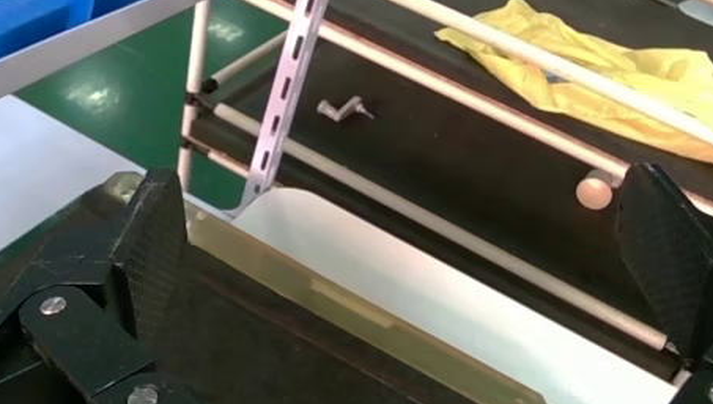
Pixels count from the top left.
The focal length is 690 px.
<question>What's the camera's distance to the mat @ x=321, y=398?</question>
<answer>Approximately 53.8 centimetres.</answer>
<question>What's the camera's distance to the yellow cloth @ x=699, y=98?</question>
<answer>Approximately 99.7 centimetres.</answer>
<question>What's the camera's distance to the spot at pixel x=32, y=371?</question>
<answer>Approximately 10.4 centimetres.</answer>
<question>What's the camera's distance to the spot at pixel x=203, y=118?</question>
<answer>Approximately 138.8 centimetres.</answer>
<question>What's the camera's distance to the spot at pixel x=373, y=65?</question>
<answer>Approximately 171.1 centimetres.</answer>
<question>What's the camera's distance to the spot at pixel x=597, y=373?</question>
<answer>Approximately 68.6 centimetres.</answer>
